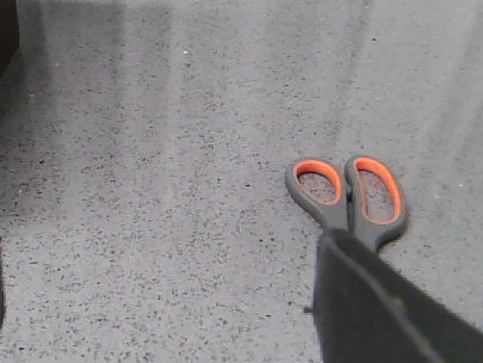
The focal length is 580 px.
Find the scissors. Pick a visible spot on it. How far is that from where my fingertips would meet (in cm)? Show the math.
Where the fingertips would meet: at (170, 266), depth: about 11.7 cm
Scissors: at (346, 213), depth: about 38.1 cm
Ahead = object depth - fingertip depth = 38.1 - 11.7 = 26.4 cm
Right of the fingertips: about 11.6 cm
Down from the fingertips: about 3.6 cm
Total distance = sqrt(ahead^2 + right^2 + down^2) = sqrt(26.4^2 + 11.6^2 + 3.6^2) = 29.1 cm
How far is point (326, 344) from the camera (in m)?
0.109
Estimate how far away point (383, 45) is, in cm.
57.0
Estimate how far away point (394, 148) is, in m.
0.445
